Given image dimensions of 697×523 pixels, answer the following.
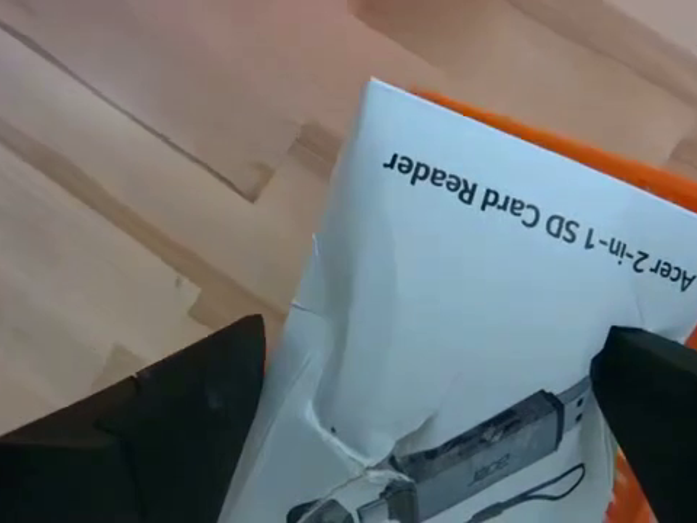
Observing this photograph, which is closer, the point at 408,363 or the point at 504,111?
the point at 408,363

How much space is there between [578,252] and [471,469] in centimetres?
5.1

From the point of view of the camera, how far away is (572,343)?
0.095 meters

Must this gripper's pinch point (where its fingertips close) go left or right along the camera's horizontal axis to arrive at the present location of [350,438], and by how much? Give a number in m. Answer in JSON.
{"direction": "left", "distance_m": 0.020}

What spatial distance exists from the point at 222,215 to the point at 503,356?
0.151 meters

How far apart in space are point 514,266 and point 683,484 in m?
0.047

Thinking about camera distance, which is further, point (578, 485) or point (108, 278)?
point (108, 278)

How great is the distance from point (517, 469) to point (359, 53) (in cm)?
16.7

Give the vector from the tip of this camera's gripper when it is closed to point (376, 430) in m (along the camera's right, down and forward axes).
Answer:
(-0.015, 0.017, -0.010)

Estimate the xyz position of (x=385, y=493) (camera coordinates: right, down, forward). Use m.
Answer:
(0.008, 0.048, 0.098)

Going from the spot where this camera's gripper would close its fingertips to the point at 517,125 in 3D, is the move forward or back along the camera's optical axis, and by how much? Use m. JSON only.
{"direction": "forward", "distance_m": 0.071}

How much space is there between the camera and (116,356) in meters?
0.227

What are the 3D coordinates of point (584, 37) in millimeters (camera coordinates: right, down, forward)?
(94, -89, 179)

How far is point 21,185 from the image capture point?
9.11 inches

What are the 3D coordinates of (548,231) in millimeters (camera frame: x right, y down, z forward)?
(40, -6, 92)

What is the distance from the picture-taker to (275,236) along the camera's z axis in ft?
0.685

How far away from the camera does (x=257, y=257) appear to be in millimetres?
211

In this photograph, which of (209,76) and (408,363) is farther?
(209,76)

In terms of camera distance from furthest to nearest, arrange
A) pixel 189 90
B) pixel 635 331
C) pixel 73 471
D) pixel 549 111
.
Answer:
1. pixel 189 90
2. pixel 549 111
3. pixel 635 331
4. pixel 73 471

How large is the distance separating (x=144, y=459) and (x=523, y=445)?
0.074 metres

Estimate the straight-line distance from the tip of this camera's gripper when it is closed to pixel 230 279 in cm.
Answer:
12.9

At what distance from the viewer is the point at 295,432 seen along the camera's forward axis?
0.102 meters

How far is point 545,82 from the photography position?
18.3 cm

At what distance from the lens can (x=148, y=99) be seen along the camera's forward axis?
217 millimetres

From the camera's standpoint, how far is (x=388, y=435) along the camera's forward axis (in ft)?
0.321

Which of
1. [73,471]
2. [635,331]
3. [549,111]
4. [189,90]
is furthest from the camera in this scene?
[189,90]

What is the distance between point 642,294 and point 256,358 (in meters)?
0.082
